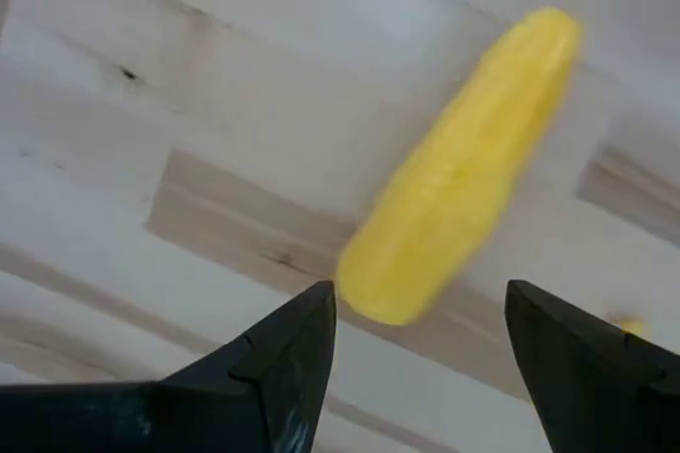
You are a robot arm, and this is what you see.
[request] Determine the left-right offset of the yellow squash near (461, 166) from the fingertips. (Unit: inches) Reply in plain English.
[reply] That's 0.6in to the right.
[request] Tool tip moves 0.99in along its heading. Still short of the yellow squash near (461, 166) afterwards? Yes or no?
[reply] yes
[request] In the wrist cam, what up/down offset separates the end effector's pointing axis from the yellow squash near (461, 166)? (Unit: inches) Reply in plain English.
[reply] Moving 1.1in up aligns it.
